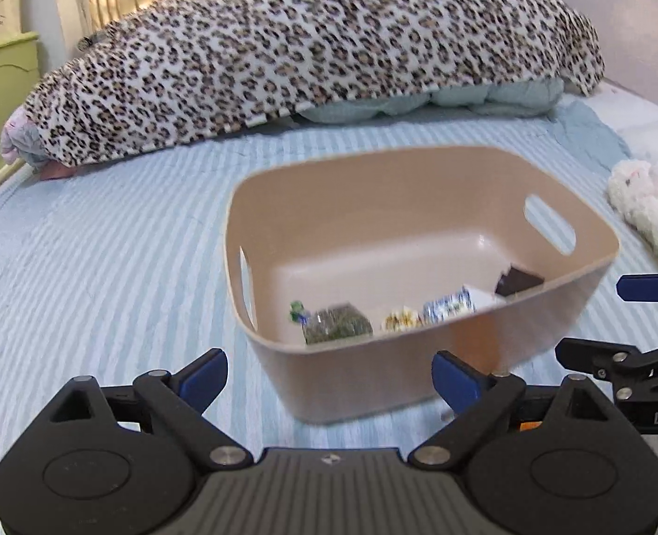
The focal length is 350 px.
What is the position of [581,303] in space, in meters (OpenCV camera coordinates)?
(0.197, 0.028, 0.219)

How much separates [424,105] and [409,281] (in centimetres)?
60.3

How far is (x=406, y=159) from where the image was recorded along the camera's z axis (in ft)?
1.069

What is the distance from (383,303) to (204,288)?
18.3 centimetres

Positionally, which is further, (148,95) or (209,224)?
(148,95)

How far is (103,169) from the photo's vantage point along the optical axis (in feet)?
2.084

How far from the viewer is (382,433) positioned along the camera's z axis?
0.758ft

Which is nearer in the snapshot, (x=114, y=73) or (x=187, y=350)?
(x=187, y=350)

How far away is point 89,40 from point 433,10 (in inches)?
51.79

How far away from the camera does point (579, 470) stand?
0.146 feet

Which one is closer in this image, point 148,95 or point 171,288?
point 171,288

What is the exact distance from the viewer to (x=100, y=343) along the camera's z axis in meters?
0.293

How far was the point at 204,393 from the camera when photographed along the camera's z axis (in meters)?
0.115

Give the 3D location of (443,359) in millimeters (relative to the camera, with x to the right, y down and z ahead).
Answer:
(45, 36, 128)

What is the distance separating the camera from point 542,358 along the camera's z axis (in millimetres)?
258

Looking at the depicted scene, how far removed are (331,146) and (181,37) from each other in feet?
1.318

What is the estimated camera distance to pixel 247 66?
0.562 meters

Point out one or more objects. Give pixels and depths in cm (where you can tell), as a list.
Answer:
- beige plastic bin (377, 374): 18.6 cm
- blue-white packet (449, 305)
- bedspread (98, 269): 37.8 cm
- leopard-print blanket (321, 45): 55.1 cm
- dark green packet (338, 324): 28.2 cm
